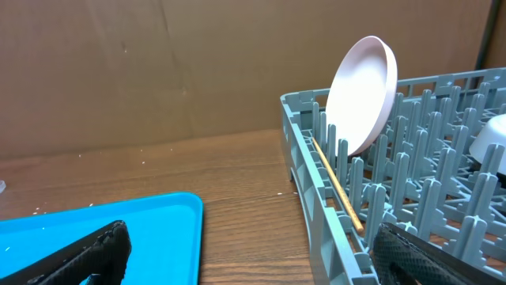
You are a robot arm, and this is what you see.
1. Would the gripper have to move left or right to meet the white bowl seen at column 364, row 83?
right
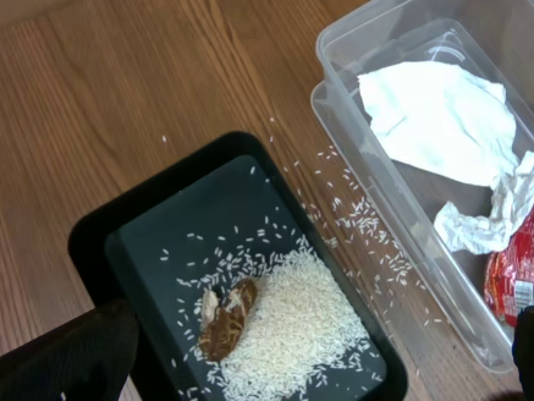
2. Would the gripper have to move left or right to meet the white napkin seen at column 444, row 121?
right
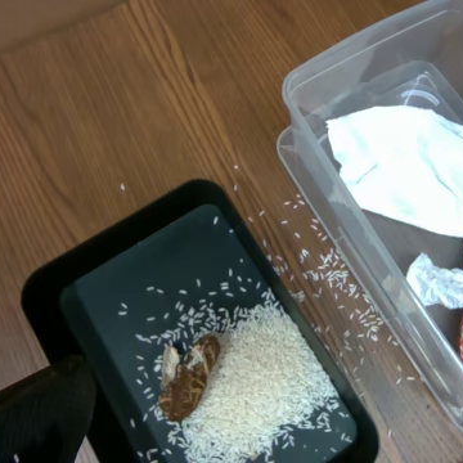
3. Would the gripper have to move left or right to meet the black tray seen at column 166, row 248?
left
